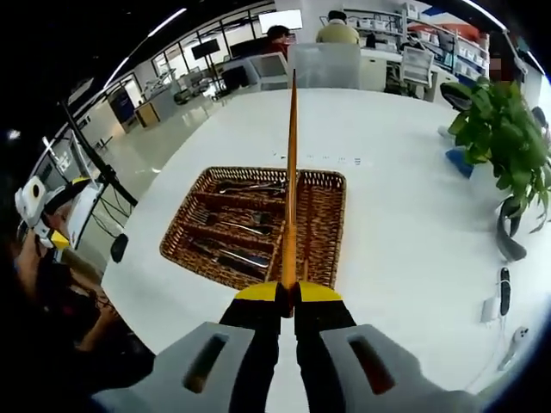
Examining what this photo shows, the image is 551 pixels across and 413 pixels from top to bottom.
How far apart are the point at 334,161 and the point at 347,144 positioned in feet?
0.288

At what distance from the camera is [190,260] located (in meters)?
0.340

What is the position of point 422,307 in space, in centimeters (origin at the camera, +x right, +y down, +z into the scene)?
(23.7, 18.5, 20.6)

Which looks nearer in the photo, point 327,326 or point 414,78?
point 327,326

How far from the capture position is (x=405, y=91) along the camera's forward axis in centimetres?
211.8

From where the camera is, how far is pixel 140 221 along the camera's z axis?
452mm

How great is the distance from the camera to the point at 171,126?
10.664 feet

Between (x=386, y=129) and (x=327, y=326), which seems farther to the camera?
(x=386, y=129)

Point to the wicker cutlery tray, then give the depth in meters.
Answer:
(327, 231), 0.333 meters

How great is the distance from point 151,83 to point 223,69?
7.404 ft

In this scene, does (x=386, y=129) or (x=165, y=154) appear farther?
(x=165, y=154)

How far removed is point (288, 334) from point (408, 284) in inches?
8.76

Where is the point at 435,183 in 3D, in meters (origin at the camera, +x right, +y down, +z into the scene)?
(0.395, -0.046, 0.358)

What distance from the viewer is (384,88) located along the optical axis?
2025 millimetres

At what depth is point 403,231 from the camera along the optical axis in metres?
0.314

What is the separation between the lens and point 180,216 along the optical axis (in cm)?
37.5

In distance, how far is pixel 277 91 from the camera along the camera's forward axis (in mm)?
857

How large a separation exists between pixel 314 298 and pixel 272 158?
1.474 feet

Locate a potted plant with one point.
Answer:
(504, 146)
